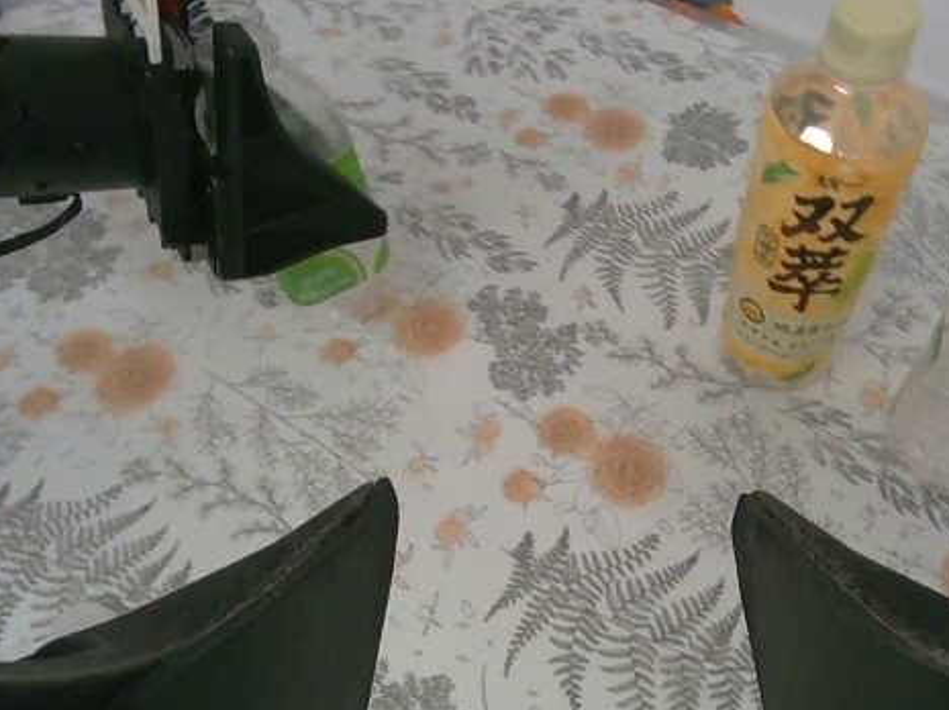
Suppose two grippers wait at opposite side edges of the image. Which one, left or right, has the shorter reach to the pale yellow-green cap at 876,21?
right
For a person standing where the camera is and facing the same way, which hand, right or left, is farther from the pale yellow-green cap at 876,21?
left
